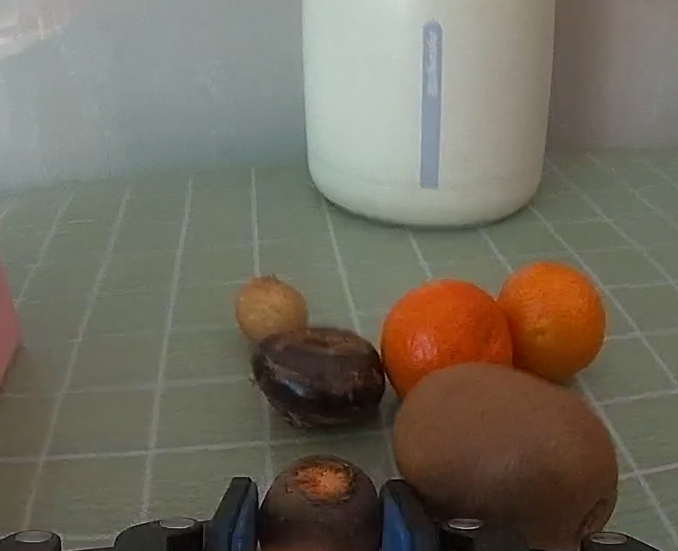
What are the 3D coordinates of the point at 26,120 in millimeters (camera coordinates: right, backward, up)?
(-205, -392, 107)

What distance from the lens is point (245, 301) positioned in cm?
22.9

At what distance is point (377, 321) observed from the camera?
0.823ft

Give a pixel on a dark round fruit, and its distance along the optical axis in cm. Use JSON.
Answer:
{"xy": [321, 376], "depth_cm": 18.6}

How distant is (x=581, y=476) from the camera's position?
0.129 m

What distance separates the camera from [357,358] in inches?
7.55

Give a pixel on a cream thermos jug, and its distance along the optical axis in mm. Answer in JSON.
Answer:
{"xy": [426, 12], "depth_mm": 267}

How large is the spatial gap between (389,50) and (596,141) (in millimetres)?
229

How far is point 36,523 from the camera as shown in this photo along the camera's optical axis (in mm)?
164

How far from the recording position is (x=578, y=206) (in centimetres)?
34.2

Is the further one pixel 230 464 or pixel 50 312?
pixel 50 312

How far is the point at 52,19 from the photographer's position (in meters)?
0.365

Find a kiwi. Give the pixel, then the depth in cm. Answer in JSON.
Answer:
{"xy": [504, 450], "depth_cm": 13.3}

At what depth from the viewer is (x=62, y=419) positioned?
8.01 inches

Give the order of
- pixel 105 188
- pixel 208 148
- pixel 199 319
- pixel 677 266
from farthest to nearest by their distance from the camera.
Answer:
pixel 208 148 > pixel 105 188 > pixel 677 266 > pixel 199 319

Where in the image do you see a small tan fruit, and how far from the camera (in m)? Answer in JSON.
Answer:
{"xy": [270, 306], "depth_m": 0.224}

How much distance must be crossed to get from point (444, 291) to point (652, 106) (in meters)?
0.333

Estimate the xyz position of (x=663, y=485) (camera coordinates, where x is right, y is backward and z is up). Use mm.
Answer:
(98, -171, -61)

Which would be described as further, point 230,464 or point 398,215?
point 398,215

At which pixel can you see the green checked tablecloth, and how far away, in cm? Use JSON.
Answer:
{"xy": [145, 417], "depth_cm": 20.5}

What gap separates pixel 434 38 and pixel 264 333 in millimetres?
147
